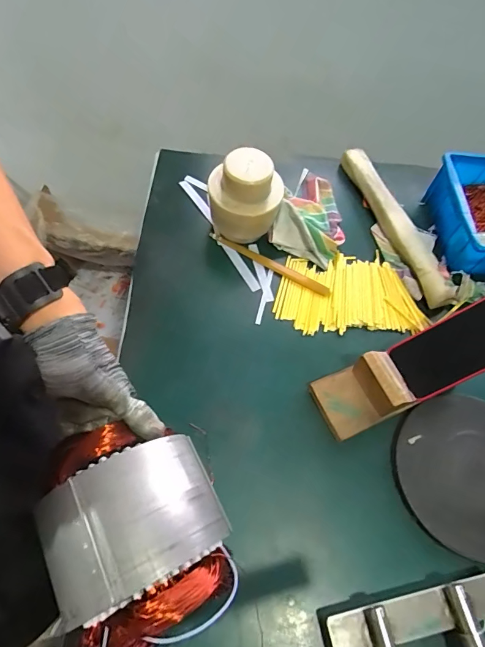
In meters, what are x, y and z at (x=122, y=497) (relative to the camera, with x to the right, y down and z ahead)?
(-0.098, 0.141, 0.322)

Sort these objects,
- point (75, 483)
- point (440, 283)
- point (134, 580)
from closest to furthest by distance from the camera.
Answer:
point (134, 580) → point (75, 483) → point (440, 283)

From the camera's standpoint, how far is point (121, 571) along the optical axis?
300 millimetres

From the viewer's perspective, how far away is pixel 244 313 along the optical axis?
0.593m

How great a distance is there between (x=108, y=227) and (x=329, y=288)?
66.7 cm

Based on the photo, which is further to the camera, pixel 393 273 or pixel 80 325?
pixel 393 273

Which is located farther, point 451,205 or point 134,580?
point 451,205

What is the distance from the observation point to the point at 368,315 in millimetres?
595

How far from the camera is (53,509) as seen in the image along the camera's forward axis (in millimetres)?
330

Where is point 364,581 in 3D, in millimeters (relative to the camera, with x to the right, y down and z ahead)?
(133, 283, 435)

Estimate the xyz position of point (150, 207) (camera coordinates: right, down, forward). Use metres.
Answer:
(-0.152, -0.193, 0.661)

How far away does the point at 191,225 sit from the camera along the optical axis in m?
0.650

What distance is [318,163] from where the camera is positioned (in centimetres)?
75.1

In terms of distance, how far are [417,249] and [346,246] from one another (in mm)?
117

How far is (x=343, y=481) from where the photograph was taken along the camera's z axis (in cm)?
48.5

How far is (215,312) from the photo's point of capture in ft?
1.948

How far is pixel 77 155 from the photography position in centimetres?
132.5

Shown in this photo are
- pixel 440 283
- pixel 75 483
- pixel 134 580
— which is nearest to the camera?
pixel 134 580

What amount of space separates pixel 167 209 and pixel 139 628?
1.834ft

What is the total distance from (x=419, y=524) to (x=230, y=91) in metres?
1.557

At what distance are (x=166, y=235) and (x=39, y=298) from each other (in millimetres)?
338

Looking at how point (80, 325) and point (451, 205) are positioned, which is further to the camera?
point (451, 205)

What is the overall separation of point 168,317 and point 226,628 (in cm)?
37.9
